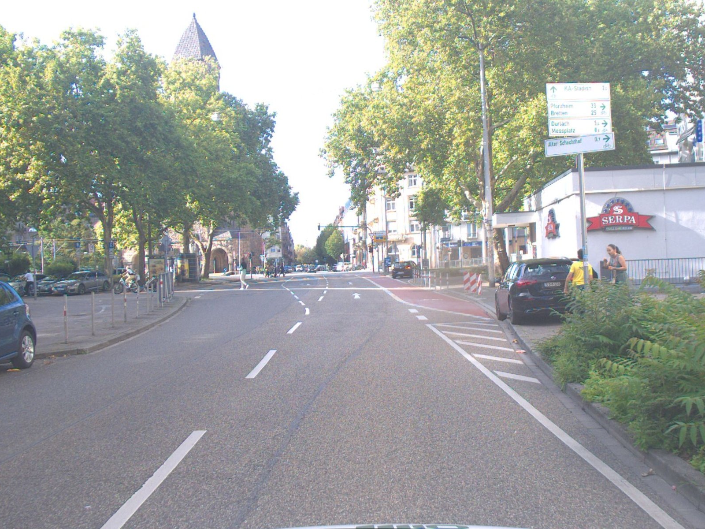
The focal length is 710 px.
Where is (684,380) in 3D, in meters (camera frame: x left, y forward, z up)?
(-2.53, 5.34, -0.84)

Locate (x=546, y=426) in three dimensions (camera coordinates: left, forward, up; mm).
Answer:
(-1801, 6567, -1433)

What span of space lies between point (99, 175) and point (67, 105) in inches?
226

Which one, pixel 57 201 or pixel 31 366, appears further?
pixel 57 201

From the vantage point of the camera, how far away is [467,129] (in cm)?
3283

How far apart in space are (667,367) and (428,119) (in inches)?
1144

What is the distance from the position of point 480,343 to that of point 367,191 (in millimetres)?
35938

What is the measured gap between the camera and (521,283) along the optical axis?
15.4 m

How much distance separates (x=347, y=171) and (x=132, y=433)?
40171 mm

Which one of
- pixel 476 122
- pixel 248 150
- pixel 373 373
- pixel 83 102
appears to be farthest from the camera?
pixel 248 150

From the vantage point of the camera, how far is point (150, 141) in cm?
4843

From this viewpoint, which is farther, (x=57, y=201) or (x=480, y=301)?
(x=57, y=201)

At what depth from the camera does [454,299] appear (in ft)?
90.8

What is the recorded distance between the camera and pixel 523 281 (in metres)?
15.5

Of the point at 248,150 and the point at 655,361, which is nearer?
the point at 655,361

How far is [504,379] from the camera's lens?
918 cm

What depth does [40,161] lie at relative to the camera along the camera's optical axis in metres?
45.6

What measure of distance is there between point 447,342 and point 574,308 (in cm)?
427

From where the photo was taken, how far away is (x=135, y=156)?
167ft

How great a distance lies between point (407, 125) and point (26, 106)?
23307mm

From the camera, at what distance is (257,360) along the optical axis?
37.0ft

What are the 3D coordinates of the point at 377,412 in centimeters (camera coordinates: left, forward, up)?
(-26, 727, -144)

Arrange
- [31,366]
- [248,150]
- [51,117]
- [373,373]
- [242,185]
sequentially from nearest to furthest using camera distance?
[373,373]
[31,366]
[51,117]
[242,185]
[248,150]
